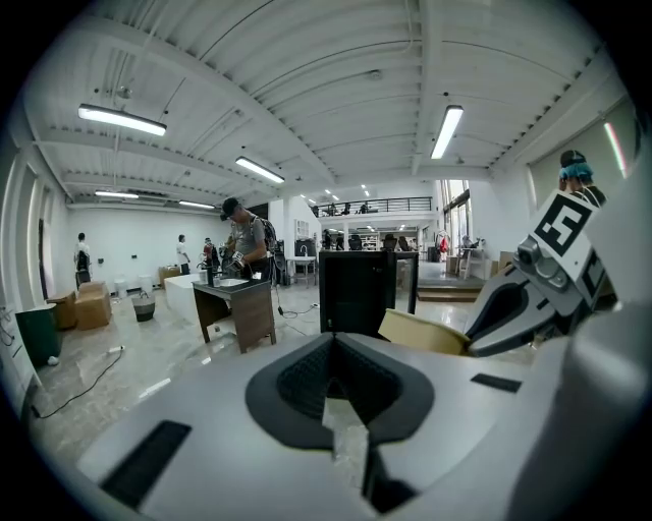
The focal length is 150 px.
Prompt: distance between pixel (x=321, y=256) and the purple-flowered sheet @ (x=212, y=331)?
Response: No purple-flowered sheet in view, so I can't say.

Prompt: Tell me the distance from the viewpoint to pixel (x=288, y=313).
Response: 2.33 m

Prompt: Is pixel (x=287, y=195) or pixel (x=414, y=296) the nearer one?
Response: pixel (x=414, y=296)

